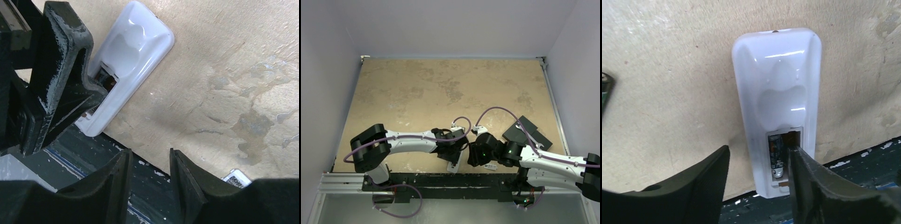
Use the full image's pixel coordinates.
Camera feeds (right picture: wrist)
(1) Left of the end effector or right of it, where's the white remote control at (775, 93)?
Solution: Looks like right.
